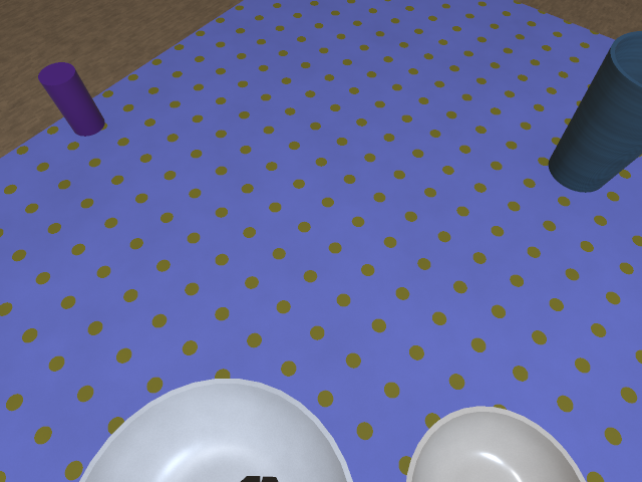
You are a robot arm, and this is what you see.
In three-dimensional space, how far apart are the cup located at (604, 122) and the cylinder located at (71, 98)?
a: 176 mm
b: 427 mm
c: 113 mm
d: 274 mm
b
Is the cup located at (604, 122) farther from the camera than the cylinder located at (71, 98), or is it the other way around?
a: the cylinder
b: the cup
a
Which of point (321, 335) and point (523, 19) is at the front, depth-wise?
a: point (523, 19)
b: point (321, 335)
b
How far from the camera would you say point (177, 62) is?
a: 752 mm
b: 451 mm
b
Find the distance between point (232, 149) and the camera.
a: 52 mm
b: 101 mm
c: 390 mm
d: 199 mm
c
Depth reading at point (161, 341)?
a: 743 mm
b: 470 mm
c: 298 mm
d: 1172 mm
c
Measure point (321, 335) to point (4, 139), straight line.
a: 1891 mm
b: 1104 mm
a
